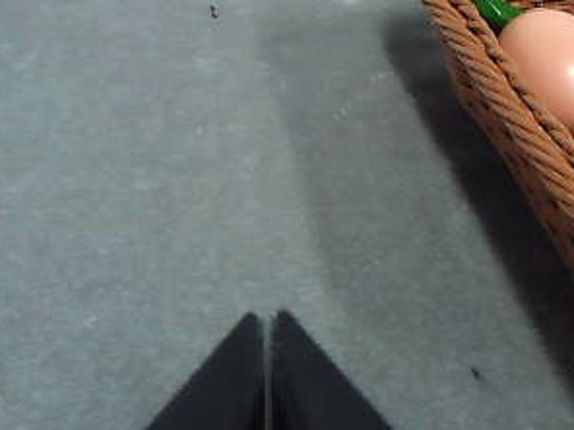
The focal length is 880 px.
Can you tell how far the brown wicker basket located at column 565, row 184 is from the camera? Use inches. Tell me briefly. 9.8 inches from the camera.
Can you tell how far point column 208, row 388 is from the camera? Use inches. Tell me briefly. 4.0 inches from the camera.
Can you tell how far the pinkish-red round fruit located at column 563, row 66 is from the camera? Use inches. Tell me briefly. 13.0 inches from the camera.
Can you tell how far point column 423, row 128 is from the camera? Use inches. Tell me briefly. 15.1 inches from the camera.
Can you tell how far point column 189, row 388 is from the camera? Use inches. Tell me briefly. 4.0 inches from the camera.
